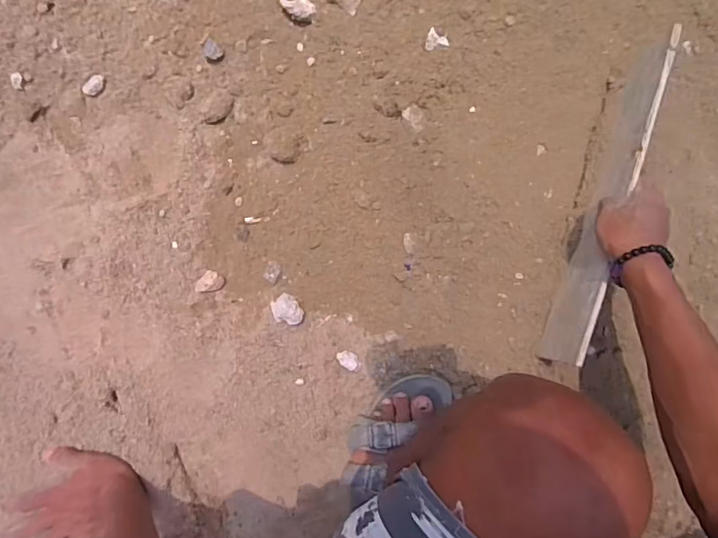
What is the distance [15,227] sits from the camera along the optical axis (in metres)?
0.61

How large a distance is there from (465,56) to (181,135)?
14.44 inches

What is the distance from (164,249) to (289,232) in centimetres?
15.4

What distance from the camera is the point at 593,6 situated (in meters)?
0.66

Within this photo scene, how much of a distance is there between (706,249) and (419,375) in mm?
398

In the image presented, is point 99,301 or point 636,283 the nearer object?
point 636,283

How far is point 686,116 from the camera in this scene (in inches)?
25.79

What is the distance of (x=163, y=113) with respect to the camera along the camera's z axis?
2.055 feet

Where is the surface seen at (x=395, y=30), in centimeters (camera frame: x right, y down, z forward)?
(4.5, -29.1, 62.2)

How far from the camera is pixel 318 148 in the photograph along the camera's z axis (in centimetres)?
61.9

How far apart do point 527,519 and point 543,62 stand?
22.52 inches

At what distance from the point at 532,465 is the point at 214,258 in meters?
0.46

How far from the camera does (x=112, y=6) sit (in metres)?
0.61

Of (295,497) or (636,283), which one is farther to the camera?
(295,497)

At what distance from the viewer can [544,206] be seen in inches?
25.07

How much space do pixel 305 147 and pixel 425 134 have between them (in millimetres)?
146

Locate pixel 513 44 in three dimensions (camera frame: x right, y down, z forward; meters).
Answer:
(0.198, -0.287, 0.653)

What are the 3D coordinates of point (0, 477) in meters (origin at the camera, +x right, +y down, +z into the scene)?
(-0.416, 0.242, 0.591)

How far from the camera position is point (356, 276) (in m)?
0.63

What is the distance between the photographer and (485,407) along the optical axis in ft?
1.02

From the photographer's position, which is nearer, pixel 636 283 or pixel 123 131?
pixel 636 283
